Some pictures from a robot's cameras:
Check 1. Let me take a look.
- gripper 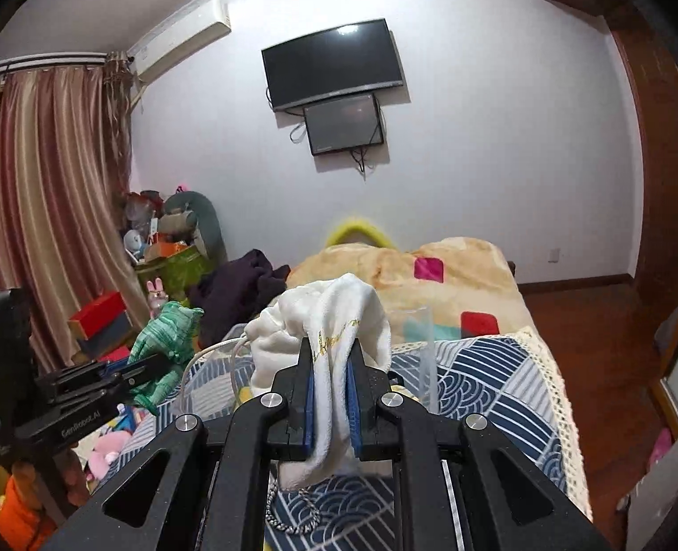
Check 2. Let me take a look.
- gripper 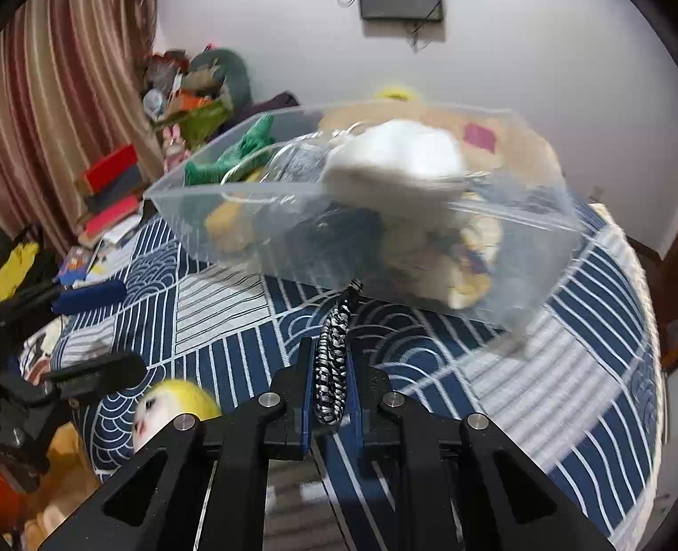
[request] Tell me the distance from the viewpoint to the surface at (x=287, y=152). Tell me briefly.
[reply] Estimated at 0.17 m.
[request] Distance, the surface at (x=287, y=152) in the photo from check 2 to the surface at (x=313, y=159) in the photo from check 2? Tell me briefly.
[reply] My estimate is 0.02 m.
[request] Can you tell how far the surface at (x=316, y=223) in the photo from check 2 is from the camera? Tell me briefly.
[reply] Somewhere near 0.12 m.
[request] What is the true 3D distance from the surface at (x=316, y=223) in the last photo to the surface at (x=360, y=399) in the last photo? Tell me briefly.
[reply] Straight line: 0.08 m.
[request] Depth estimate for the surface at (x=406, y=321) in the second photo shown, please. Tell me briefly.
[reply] Looks like 0.14 m.
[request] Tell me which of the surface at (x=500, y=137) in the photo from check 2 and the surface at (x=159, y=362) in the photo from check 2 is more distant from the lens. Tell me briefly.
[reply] The surface at (x=500, y=137) in the photo from check 2.
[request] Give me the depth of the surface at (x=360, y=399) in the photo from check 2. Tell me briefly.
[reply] The surface at (x=360, y=399) in the photo from check 2 sits about 0.08 m away.
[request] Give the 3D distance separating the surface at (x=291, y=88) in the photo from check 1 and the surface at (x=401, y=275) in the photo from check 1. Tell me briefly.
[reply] That's roughly 1.23 m.
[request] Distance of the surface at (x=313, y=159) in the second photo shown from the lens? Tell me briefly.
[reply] I'd estimate 0.16 m.
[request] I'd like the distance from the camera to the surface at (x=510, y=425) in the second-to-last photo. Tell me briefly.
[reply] That's 0.18 m.
